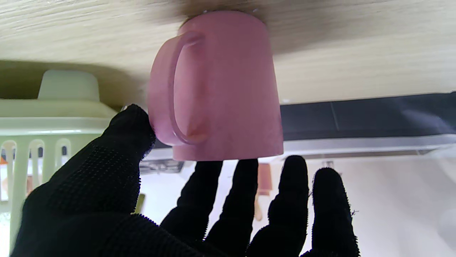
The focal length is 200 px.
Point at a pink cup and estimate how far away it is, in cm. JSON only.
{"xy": [214, 106], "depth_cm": 10.2}
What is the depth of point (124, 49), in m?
0.161
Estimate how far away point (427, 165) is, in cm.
49.1
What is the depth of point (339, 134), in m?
0.485
